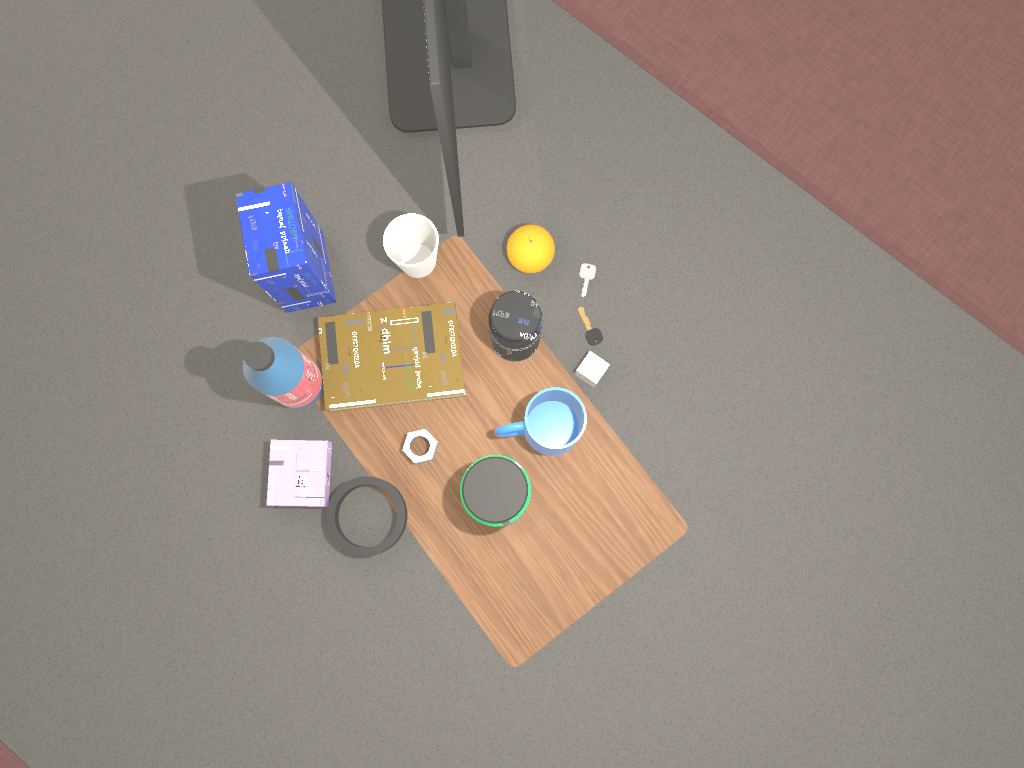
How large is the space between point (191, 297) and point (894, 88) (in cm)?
175.8

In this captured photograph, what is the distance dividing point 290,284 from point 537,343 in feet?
1.00

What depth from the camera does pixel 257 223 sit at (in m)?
0.98

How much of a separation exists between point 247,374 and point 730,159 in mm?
681

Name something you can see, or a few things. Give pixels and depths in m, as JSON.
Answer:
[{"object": "bottle", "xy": [282, 372], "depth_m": 0.968}, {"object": "box", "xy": [285, 247], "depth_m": 0.971}]

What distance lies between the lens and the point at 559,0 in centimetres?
214.5

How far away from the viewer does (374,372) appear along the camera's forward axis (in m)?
1.10

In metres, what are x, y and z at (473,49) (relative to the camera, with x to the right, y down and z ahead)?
(-0.052, -0.452, 1.182)

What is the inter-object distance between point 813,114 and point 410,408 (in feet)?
4.81

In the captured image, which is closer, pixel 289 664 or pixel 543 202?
pixel 289 664

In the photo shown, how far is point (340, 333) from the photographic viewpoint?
1104 millimetres

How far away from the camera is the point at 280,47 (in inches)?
46.98

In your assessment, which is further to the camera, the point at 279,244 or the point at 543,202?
the point at 543,202

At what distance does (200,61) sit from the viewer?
119.0 centimetres

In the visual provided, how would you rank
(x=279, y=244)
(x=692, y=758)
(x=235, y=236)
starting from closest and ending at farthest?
(x=279, y=244) → (x=692, y=758) → (x=235, y=236)

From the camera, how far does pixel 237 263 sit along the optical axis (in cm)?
114.3

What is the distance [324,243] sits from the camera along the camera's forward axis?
44.88 inches

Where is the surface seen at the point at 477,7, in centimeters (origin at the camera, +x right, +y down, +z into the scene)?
(-4.7, -51.3, 119.2)
